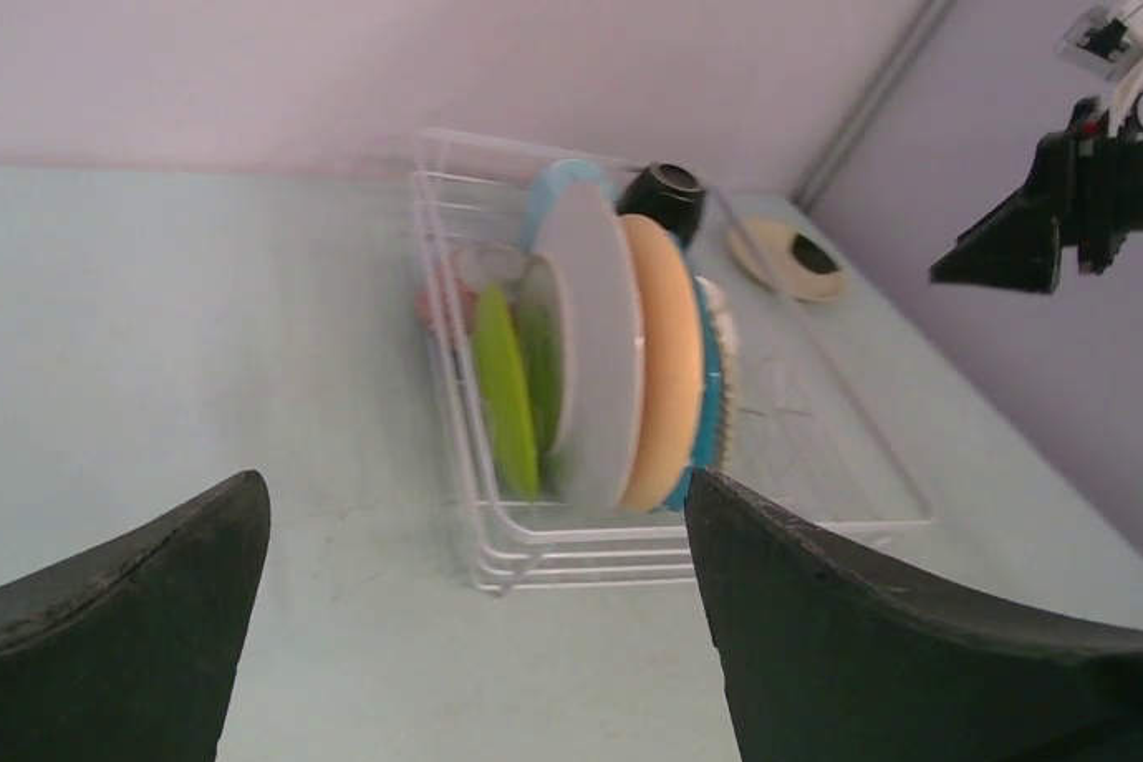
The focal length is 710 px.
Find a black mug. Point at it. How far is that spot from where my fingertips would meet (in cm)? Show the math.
Where the fingertips would meet: at (476, 485), depth ≈ 14.9 cm
Black mug: at (663, 197), depth ≈ 61.0 cm
Ahead = object depth - fingertip depth = 61.0 - 14.9 = 46.1 cm
Right of the fingertips ≈ 15.5 cm
Down from the fingertips ≈ -19.1 cm
Straight-line distance = √(ahead² + right² + down²) = √(46.1² + 15.5² + (-19.1)²) = 52.3 cm
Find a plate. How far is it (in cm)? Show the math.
Pixel: (580, 244)
Edge pixels: (583, 181), (598, 507)
Size in pixels = √((598 - 583)² + (507 - 181)²) = 326 px
Physical size ≈ 19.1 cm
Depth = focal length · physical size / size in pixels = 710 · 19.1 / 326 = 41.6 cm
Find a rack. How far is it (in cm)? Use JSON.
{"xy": [819, 459], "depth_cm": 64.2}
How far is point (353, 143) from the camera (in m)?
0.710
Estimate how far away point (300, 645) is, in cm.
40.7
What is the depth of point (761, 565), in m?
0.109
